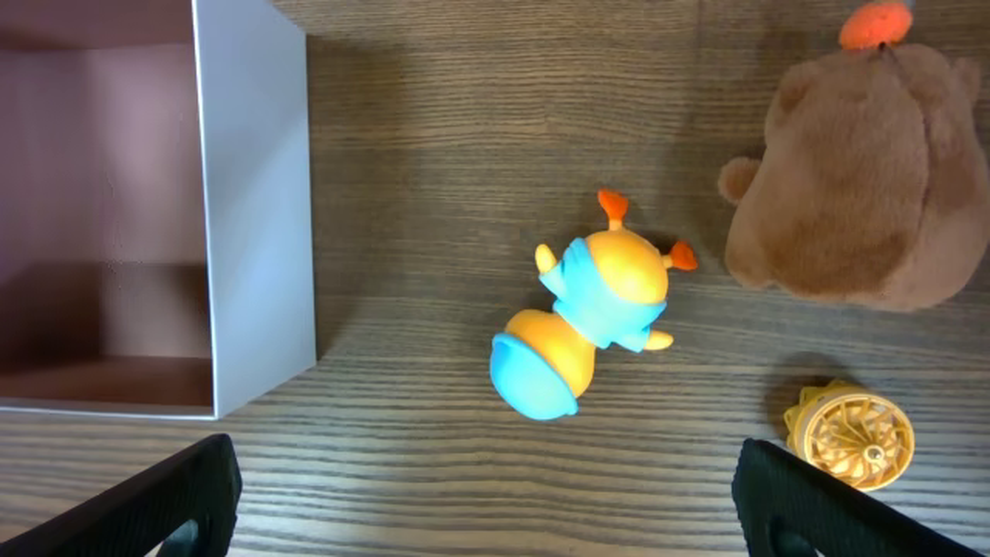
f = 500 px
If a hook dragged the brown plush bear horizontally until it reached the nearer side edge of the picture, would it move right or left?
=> right
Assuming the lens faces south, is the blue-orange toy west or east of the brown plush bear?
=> east
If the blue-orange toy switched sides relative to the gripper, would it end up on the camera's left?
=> yes
